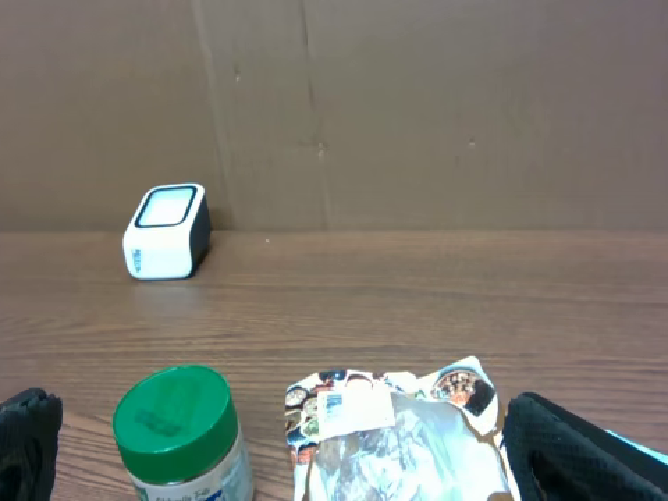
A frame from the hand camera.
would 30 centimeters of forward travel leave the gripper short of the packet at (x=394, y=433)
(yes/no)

no

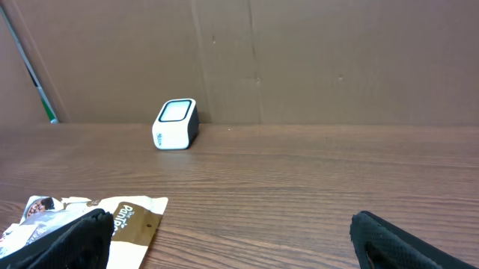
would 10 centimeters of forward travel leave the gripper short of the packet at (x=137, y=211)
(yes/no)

yes

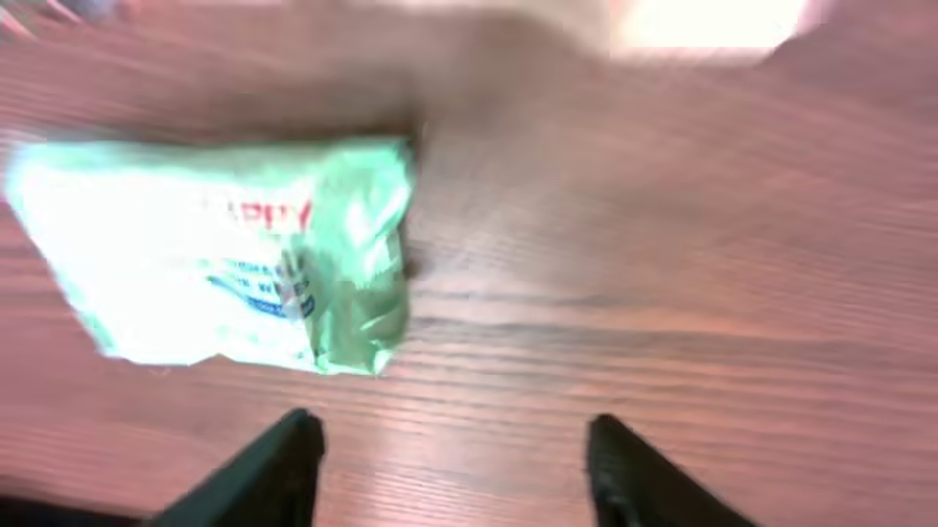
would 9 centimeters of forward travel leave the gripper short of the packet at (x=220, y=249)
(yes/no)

no

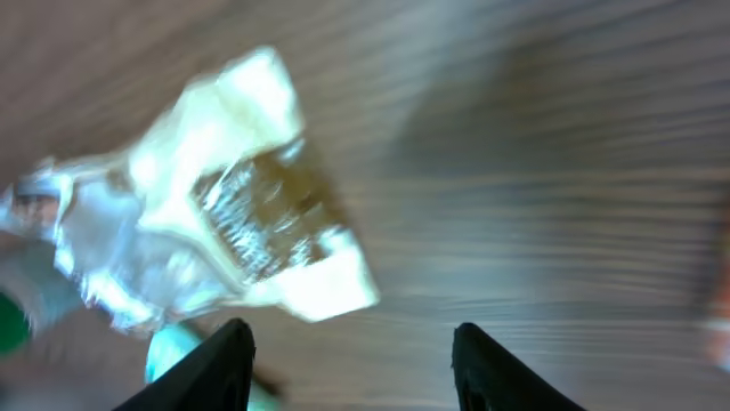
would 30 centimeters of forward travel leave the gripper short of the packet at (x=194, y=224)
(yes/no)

no

